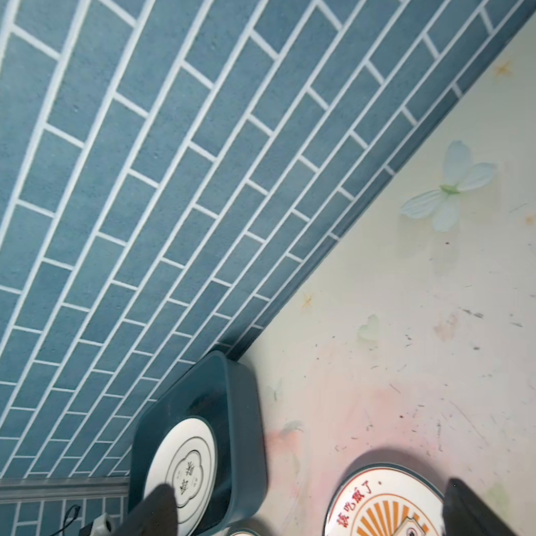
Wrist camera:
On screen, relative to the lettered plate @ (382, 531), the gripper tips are higher.
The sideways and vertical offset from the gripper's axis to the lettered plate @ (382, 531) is 9 cm right and 29 cm down.
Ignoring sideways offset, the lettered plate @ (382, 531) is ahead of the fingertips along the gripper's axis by 17 cm.
